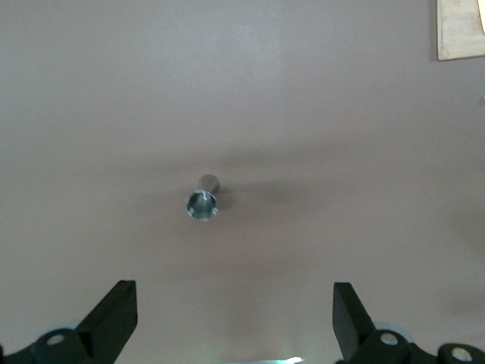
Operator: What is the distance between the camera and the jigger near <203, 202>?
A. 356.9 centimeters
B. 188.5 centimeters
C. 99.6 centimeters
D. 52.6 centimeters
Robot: D. 52.6 centimeters
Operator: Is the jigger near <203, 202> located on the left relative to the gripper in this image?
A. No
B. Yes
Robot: B. Yes
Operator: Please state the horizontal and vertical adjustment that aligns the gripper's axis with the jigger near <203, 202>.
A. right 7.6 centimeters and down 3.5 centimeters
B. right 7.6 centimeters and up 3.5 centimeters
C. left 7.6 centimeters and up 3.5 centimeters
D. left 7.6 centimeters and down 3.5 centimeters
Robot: D. left 7.6 centimeters and down 3.5 centimeters
